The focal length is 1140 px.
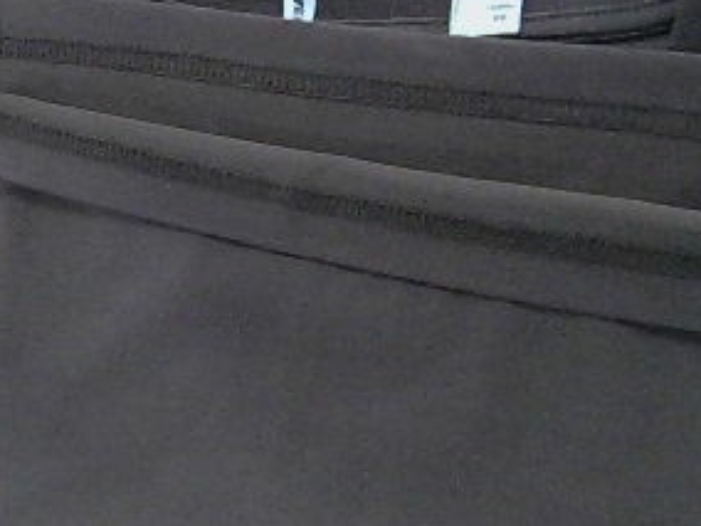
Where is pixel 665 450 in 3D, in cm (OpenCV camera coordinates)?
(8.2, 4.9, 31.2)

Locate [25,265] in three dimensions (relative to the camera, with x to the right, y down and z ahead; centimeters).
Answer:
(-10.3, 0.1, 35.4)

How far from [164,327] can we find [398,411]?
0.246 ft

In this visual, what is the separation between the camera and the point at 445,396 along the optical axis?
12.82 inches

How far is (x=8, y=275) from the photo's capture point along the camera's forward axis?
1.167 feet

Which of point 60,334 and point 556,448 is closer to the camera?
point 556,448

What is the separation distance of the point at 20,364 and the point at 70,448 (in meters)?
0.031

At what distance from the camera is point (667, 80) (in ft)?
1.006

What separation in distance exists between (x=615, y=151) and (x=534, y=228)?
0.029 meters

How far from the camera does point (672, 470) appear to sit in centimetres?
31.1

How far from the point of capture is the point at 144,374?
0.344 metres

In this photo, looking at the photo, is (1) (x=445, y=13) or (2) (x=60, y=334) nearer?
(1) (x=445, y=13)

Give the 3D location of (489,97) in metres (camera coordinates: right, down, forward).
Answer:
(0.038, -0.045, 0.319)

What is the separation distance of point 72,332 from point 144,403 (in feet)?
0.107

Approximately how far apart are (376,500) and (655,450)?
0.250 ft

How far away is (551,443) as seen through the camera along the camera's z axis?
0.318 metres

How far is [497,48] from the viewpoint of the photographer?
0.316m

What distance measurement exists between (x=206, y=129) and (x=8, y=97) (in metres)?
0.070

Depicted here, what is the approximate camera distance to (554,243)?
1.036 feet

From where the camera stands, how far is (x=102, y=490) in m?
0.344
